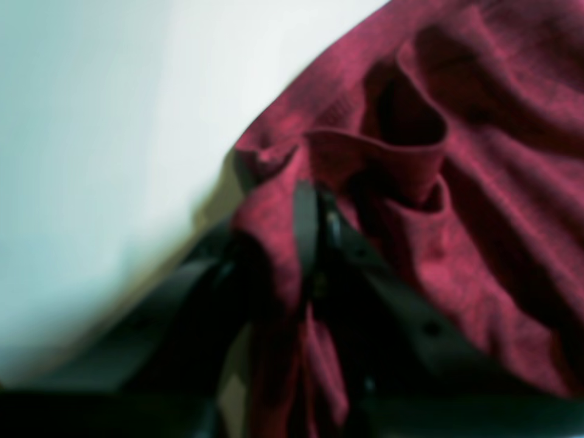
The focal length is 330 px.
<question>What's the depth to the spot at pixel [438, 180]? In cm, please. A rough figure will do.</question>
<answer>I'd estimate 11 cm.</answer>
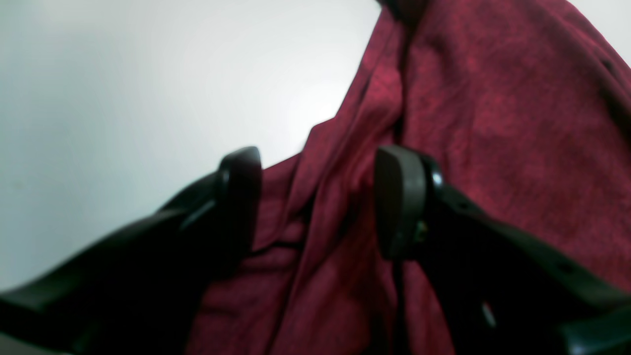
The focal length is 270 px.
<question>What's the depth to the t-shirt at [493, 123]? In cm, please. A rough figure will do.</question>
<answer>I'd estimate 15 cm.</answer>
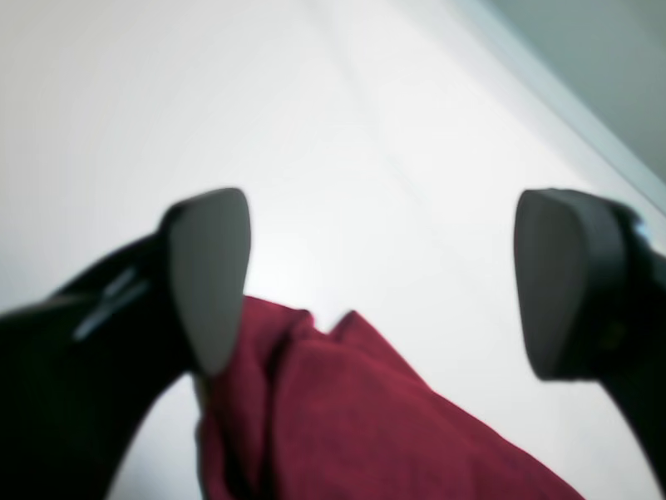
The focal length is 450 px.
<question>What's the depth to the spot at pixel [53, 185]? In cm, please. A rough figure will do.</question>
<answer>I'd estimate 23 cm.</answer>
